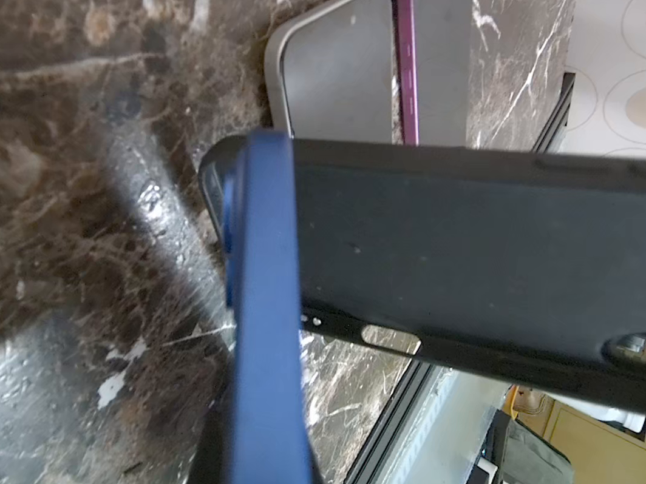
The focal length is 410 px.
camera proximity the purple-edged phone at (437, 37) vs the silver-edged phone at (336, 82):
silver-edged phone
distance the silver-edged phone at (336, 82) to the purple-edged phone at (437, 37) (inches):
3.6
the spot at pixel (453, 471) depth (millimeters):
631
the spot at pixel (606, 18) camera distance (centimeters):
57.1
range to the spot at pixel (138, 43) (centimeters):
9.4
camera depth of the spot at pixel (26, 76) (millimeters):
75
